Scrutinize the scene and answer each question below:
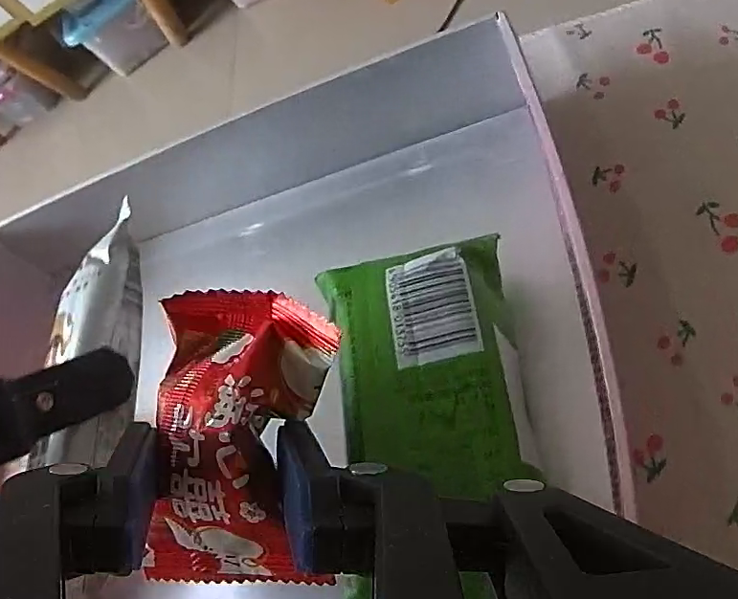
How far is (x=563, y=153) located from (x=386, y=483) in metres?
0.175

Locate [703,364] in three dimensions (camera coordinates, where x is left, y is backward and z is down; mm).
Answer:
(-95, -185, 18)

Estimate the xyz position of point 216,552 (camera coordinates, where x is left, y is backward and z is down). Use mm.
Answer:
(26, -122, 46)

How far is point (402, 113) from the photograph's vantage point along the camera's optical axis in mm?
254

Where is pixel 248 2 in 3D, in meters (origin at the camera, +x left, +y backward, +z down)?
(0.166, -0.983, -0.440)

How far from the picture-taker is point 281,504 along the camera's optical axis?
0.120 meters

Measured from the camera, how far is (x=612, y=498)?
0.583 ft

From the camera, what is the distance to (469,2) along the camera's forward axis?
2.560ft

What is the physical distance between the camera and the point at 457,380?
0.167 m

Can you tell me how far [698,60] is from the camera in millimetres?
228

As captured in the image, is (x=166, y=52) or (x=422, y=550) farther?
(x=166, y=52)

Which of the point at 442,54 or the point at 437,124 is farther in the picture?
the point at 437,124

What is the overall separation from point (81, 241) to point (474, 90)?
0.184 meters

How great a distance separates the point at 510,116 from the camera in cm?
25.2

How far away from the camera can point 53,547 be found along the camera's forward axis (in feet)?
0.229

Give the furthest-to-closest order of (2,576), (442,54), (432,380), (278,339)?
(442,54)
(432,380)
(278,339)
(2,576)

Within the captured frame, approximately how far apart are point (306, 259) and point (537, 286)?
0.293ft

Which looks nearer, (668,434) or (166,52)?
(668,434)

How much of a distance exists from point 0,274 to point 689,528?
0.965 feet

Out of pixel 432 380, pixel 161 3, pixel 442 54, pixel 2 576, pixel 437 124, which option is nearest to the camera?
pixel 2 576

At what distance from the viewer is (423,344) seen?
17.5 cm

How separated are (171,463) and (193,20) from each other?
1054 millimetres

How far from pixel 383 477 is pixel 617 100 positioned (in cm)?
19.1
